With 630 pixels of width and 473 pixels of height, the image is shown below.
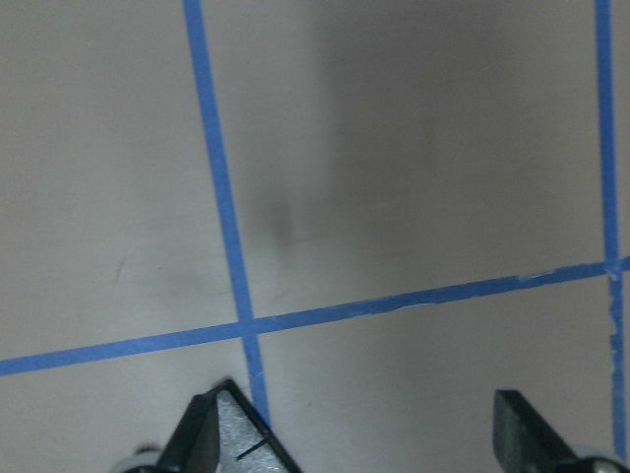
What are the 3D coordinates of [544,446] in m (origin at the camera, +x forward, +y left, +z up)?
(0.113, -0.056, -0.052)

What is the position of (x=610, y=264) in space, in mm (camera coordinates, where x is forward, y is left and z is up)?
(298, -192, -17)

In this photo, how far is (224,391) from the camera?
0.287m

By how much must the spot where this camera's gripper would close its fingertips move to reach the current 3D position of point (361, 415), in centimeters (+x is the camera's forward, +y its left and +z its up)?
(14.3, -1.7, -6.0)

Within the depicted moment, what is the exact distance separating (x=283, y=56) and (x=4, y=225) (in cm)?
19.5

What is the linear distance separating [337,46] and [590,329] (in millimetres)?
246

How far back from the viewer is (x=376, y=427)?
306mm

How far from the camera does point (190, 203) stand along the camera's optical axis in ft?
0.910

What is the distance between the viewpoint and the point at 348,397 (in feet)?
0.989

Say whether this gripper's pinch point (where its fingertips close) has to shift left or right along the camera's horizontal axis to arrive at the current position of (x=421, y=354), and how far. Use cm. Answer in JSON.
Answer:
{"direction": "right", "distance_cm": 5.6}

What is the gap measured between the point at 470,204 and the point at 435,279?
0.052 meters

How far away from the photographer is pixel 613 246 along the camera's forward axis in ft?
0.972

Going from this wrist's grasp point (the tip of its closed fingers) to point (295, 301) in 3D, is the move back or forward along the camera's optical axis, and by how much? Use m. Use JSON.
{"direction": "forward", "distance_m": 0.130}

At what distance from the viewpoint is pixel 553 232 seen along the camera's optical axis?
293 millimetres

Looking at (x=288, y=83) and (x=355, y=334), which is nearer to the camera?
(x=288, y=83)

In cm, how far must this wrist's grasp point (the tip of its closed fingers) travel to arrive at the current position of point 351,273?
13.4

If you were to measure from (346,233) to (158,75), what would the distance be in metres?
0.145

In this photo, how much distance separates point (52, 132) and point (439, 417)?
0.302 m

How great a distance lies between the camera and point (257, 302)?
28.9cm

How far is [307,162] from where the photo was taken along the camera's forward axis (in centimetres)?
27.7

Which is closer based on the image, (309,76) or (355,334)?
(309,76)

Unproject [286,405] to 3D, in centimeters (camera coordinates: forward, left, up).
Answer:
(30.0, 2.0, -11.0)

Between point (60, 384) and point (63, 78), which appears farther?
point (60, 384)

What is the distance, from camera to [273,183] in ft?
0.913

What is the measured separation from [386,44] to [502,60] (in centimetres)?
7.1
